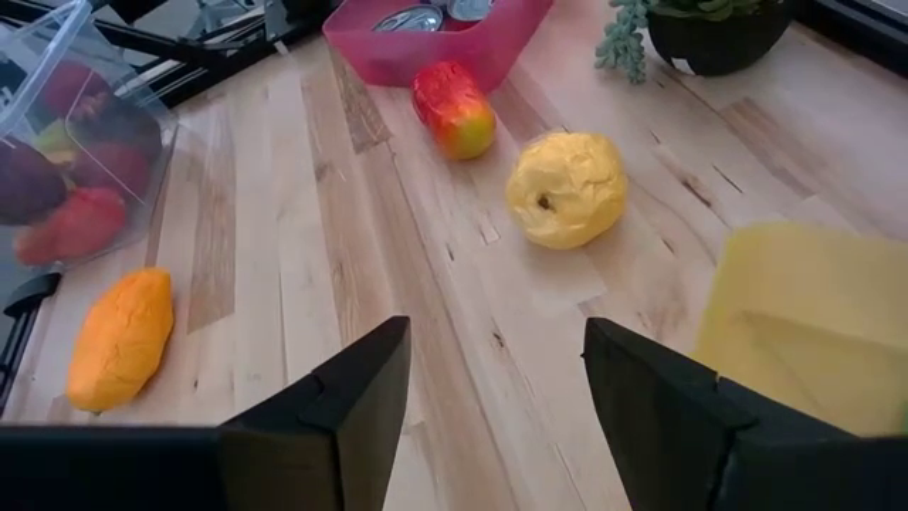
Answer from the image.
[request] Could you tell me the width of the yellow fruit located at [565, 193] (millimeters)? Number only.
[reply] 69
